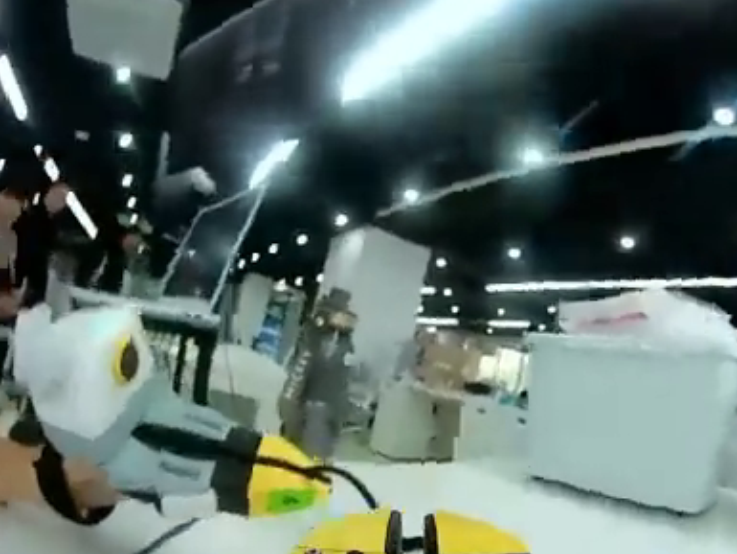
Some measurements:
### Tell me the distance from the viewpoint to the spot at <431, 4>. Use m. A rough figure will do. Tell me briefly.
That's 2.0 m.

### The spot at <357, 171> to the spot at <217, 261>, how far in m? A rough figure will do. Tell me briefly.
~4.0 m

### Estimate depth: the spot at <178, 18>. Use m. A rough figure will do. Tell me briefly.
About 1.9 m from the camera.

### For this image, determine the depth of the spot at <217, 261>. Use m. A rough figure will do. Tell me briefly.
0.7 m, roughly.

